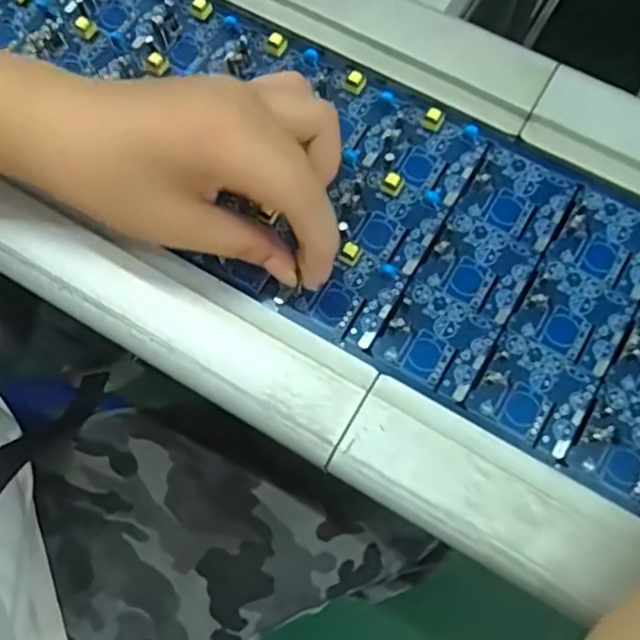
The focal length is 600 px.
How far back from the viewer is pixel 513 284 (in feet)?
0.955

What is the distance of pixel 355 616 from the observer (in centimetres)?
100.1

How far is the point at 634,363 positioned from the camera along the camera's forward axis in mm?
277

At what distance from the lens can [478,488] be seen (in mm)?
255

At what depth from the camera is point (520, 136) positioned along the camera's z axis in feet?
1.007

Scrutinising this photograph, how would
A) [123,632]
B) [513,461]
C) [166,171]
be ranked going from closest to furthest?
[166,171] < [513,461] < [123,632]

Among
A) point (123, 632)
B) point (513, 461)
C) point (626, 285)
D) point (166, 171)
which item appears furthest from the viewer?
point (123, 632)

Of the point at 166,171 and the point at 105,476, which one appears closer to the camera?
the point at 166,171

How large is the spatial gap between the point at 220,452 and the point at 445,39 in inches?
11.92

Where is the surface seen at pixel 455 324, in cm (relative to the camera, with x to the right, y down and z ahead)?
(6.5, 0.2, 28.7)

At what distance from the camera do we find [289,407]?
0.268 meters

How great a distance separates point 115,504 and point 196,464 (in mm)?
59

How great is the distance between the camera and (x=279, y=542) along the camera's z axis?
0.404 metres

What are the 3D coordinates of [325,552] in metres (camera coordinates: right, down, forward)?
(0.004, 0.156, 0.404)

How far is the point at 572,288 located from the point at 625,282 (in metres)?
0.026

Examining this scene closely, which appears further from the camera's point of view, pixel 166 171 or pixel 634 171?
pixel 634 171

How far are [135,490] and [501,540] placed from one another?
259 mm

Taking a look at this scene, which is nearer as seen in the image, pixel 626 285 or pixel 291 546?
pixel 626 285

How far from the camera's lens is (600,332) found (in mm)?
282

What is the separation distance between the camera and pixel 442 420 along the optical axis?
26.6 centimetres

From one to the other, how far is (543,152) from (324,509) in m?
0.261

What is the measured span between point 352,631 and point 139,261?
0.887 meters

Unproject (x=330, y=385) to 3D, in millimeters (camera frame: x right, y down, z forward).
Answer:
(5, 29, 269)
